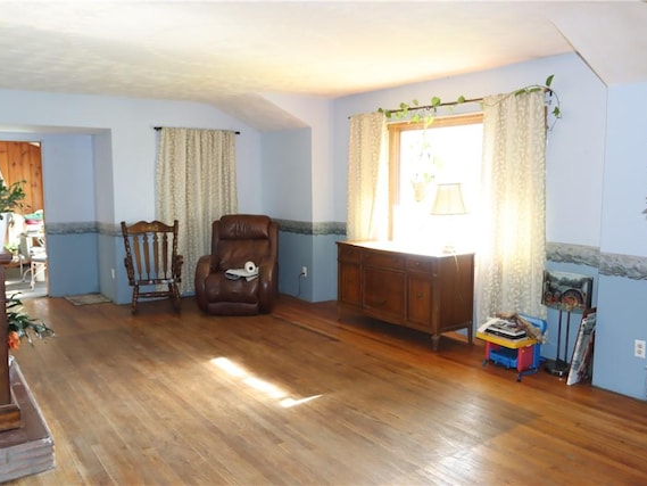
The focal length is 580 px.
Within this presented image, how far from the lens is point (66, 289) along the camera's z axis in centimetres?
710

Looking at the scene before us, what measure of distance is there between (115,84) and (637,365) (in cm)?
494

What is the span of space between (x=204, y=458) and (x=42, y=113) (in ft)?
14.7

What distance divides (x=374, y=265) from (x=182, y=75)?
93.4 inches

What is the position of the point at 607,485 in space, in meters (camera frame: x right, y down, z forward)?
(1.30, 1.11, 2.61)

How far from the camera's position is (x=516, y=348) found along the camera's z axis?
412 centimetres

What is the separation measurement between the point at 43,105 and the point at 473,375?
494 cm

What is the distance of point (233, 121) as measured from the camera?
707 cm

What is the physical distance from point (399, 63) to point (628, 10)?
6.17 ft

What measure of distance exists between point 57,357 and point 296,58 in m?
2.98

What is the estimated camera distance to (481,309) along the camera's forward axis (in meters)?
4.73

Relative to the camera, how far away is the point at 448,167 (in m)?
5.21

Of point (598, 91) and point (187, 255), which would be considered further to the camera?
point (187, 255)

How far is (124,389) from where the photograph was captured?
3.87 meters

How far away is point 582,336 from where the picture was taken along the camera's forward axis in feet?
12.6

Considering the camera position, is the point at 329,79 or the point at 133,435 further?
the point at 329,79

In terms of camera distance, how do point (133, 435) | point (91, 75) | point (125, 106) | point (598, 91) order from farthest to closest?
point (125, 106) → point (91, 75) → point (598, 91) → point (133, 435)

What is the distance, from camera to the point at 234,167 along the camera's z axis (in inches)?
279

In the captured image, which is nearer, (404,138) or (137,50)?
(137,50)

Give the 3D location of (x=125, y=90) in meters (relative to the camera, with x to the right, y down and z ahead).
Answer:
(-1.99, -1.53, 5.84)

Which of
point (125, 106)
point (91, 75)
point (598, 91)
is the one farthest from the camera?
point (125, 106)

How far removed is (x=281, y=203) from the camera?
7115 millimetres

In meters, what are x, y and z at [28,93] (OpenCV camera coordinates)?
(-2.96, -1.50, 5.86)
